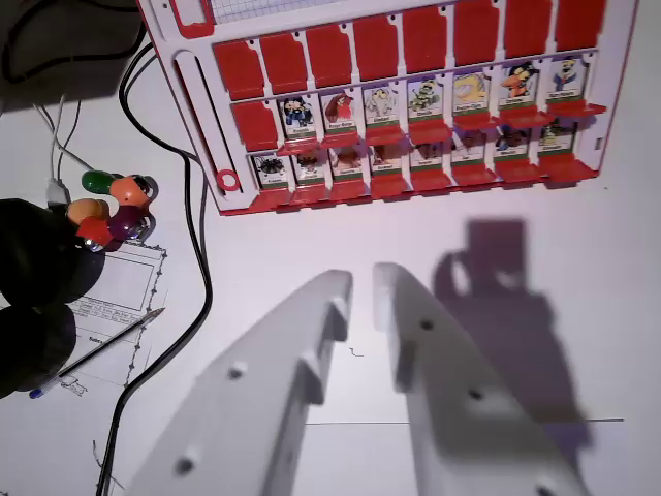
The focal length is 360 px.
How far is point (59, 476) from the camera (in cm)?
30.4
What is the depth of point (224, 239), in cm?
32.1
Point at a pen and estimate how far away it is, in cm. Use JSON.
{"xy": [150, 315], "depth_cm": 31.4}
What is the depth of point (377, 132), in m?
0.265
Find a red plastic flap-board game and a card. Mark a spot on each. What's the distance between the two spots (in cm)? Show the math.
Red plastic flap-board game: pixel (317, 103), depth ~ 25.9 cm
Card: pixel (338, 105), depth ~ 26.3 cm
Difference in the image plane ~ 1.5 cm
Depth difference = 26.3 - 25.9 = 0.4 cm
Straight-line distance = sqrt(difference in the image plane**2 + depth difference**2) = sqrt(1.5**2 + 0.4**2) = 1.6 cm
